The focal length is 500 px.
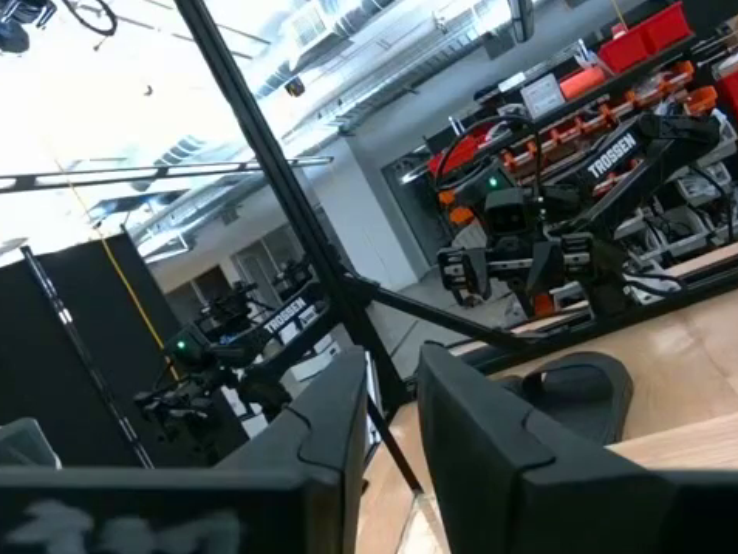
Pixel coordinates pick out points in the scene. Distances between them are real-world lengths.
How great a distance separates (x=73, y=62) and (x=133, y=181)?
4.116 ft

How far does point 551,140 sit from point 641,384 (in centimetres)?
177.9

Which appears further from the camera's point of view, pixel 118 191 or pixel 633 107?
pixel 118 191

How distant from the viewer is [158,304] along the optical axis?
249.4 centimetres

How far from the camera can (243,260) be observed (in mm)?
4914

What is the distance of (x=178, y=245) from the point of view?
476.0cm

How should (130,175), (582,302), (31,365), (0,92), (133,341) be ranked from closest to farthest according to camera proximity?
(582,302), (31,365), (133,341), (0,92), (130,175)

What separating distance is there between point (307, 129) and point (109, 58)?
6.999ft

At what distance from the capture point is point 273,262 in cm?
497.0

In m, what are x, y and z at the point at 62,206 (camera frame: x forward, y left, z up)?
(3.961, 2.524, 0.581)

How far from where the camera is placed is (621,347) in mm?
636

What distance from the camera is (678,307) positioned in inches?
26.23

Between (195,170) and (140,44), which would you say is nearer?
(140,44)

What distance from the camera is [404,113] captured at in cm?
505.7

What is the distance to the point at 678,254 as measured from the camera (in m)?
2.112

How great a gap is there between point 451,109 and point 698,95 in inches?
124.13

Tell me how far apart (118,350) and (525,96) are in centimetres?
207.4

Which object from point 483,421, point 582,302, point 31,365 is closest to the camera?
point 483,421

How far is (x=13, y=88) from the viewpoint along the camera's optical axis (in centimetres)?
298.5

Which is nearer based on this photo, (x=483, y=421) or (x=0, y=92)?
(x=483, y=421)

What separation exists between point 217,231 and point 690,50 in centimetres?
402.8

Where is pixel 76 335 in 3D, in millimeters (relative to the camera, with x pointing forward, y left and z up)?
(2020, 1227, -243)

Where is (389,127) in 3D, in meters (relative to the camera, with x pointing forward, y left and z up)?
(5.110, -0.193, 1.513)
